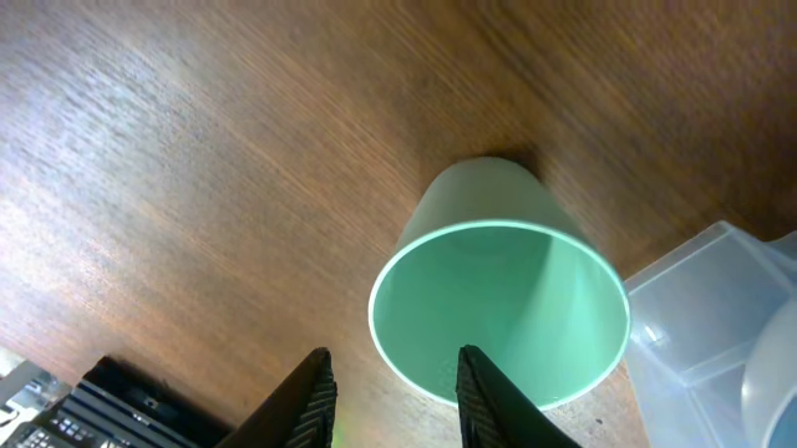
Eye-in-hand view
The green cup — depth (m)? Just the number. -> 0.183
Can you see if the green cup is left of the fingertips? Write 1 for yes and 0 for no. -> 0
